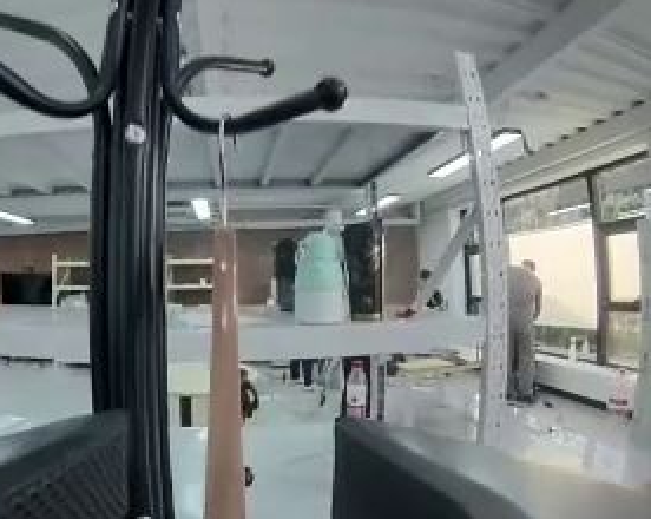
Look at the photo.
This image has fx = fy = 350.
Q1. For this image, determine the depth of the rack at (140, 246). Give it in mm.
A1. around 189 millimetres

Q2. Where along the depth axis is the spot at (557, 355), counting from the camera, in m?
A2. around 4.000 metres

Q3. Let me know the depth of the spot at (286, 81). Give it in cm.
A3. around 219.1 centimetres

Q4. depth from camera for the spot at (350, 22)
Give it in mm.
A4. around 1689 millimetres

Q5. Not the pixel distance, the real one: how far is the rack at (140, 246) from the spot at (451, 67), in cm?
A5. around 251.6 centimetres

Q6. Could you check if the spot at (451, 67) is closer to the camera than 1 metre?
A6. no

